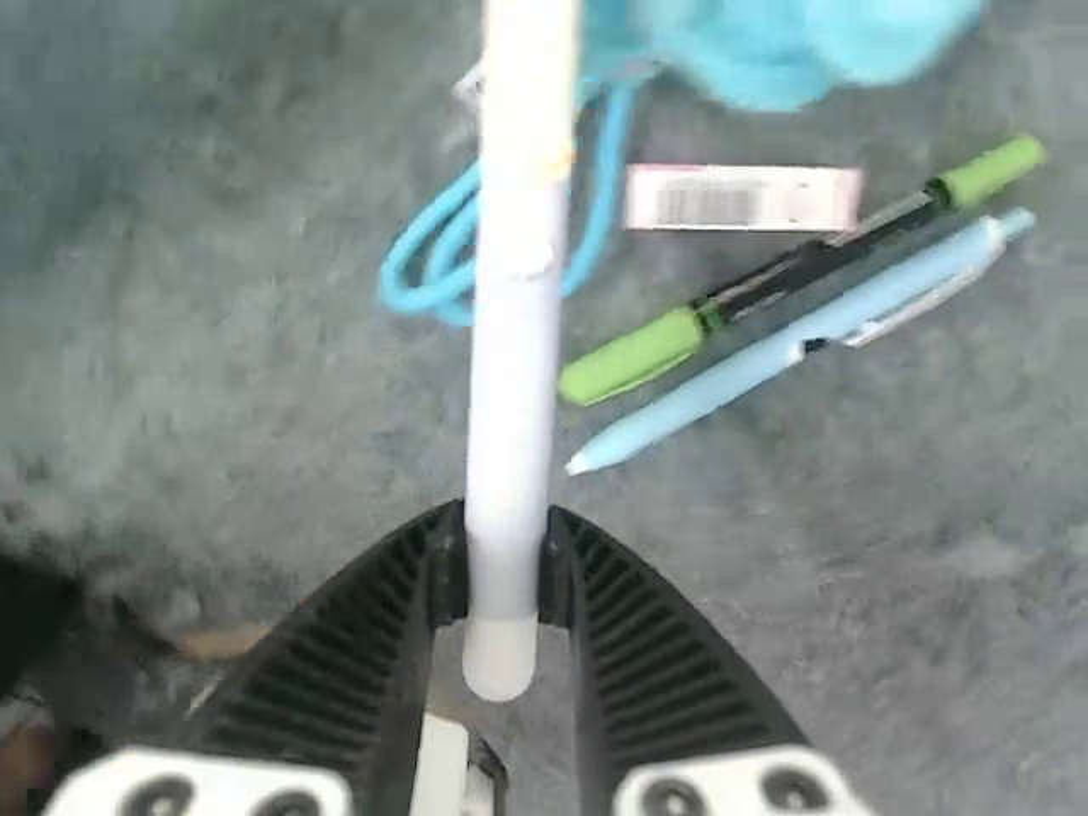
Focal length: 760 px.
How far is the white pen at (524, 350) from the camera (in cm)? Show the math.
Real span ≈ 1.3 cm
Edge pixels: (472, 348), (558, 352)
Span in pixels = √((558 − 472)² + (352 − 348)²) = 86 px
Depth = focal length × real span / span in pixels = 760 × 1.3 / 86 = 11.5 cm
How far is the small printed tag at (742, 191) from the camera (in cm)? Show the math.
Real span ≈ 1.6 cm
Edge pixels: (742, 230), (743, 165)
Span in pixels = √((743 − 742)² + (230 − 165)²) = 65 px
Depth = focal length × real span / span in pixels = 760 × 1.6 / 65 = 18.7 cm
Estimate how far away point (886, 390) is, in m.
0.229
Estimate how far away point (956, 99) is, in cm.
20.7
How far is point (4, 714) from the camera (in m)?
0.236
